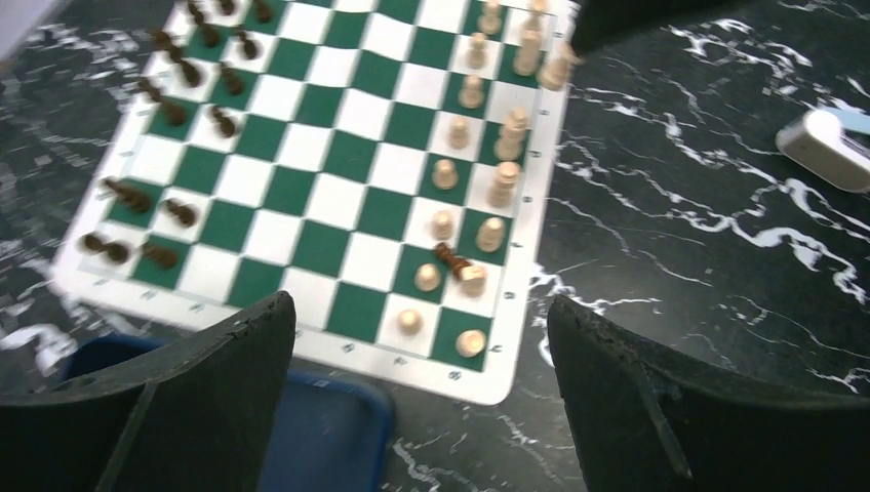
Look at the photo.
sideways offset of the dark brown pawn at (183, 212) from fingertips (cm; use signs: + is right): -17.0
finger-to-blue tray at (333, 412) gap (cm): 17.4
TCP advance needed to reach the dark brown pawn at (183, 212) (cm): 13.7
